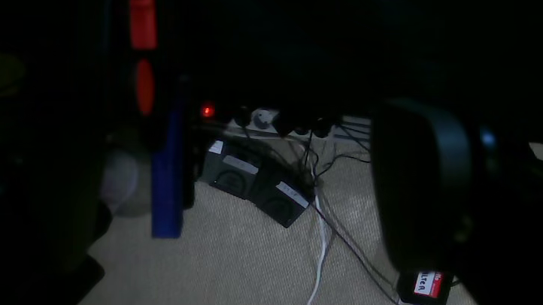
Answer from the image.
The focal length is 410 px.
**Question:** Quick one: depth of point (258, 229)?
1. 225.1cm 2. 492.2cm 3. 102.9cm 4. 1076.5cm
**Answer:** 3

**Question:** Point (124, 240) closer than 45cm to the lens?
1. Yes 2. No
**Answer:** 2

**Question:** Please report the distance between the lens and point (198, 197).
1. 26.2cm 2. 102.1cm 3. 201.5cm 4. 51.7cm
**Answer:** 2

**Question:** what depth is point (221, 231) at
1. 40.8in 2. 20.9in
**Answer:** 1

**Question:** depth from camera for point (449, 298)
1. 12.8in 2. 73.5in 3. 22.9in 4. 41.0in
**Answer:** 4

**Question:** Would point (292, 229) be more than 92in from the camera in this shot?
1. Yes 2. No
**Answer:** 2

